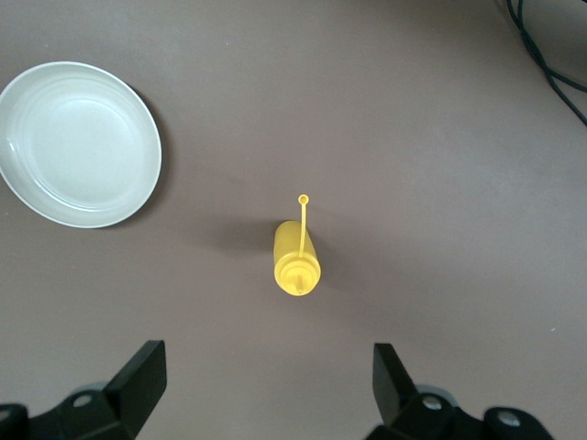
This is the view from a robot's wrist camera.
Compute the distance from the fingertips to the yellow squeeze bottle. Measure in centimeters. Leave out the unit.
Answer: 20.5
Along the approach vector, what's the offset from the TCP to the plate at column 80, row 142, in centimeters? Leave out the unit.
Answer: 30.3
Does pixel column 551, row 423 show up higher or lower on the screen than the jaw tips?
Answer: lower
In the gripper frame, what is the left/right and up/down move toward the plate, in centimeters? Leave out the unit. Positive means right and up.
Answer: [-26.0, 12.6]
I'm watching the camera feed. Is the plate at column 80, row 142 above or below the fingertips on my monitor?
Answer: above
